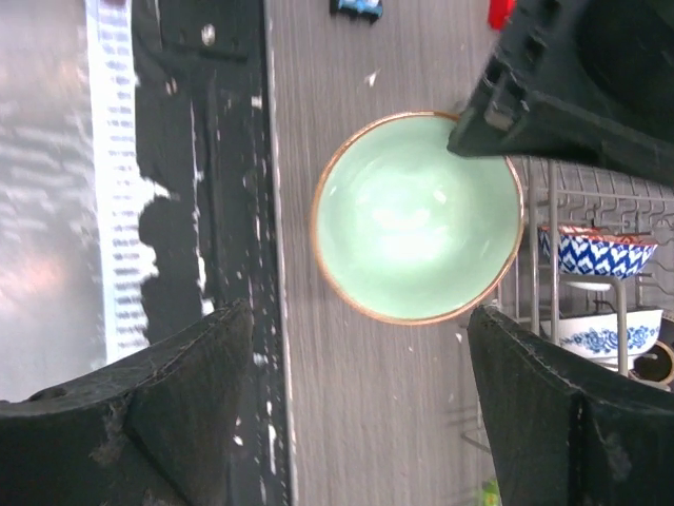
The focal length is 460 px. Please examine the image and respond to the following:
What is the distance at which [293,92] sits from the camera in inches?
16.18

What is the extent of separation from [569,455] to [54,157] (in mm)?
366

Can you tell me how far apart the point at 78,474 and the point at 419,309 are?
22.3 cm

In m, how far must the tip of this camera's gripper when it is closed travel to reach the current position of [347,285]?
0.109

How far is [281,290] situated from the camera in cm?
40.3

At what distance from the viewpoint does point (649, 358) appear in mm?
476

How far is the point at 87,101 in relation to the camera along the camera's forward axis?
0.343 metres

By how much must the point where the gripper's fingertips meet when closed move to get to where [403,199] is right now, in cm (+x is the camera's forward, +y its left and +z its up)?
(12.8, -3.4, 5.2)

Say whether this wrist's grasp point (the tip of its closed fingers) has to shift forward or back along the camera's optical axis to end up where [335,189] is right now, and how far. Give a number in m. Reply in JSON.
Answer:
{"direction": "forward", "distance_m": 0.100}

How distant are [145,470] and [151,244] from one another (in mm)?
300

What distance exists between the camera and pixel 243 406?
0.385 meters

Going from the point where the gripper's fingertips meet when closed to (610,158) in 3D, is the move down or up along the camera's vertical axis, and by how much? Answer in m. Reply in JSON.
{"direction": "up", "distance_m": 0.055}

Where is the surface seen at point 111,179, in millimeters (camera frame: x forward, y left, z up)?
(348, 166, 54)

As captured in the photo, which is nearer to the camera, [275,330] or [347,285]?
[347,285]

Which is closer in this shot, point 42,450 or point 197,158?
point 42,450

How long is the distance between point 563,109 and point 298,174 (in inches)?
11.25

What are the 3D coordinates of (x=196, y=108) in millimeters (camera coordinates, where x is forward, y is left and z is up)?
(374, 112, 116)

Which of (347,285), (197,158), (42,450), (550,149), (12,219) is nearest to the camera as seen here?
(42,450)

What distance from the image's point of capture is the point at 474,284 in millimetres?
266

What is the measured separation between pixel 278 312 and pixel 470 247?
191mm

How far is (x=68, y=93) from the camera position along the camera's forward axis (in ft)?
1.109

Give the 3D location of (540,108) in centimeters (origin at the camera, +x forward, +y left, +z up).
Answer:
(15.2, -7.0, 5.0)

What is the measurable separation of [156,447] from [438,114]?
0.203 metres

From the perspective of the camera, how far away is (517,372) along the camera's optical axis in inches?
3.91

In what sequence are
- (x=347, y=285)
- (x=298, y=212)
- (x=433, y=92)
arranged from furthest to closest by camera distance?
(x=433, y=92) > (x=298, y=212) > (x=347, y=285)

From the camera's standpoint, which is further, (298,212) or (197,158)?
(298,212)

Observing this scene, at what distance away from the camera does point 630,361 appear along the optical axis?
0.424 metres
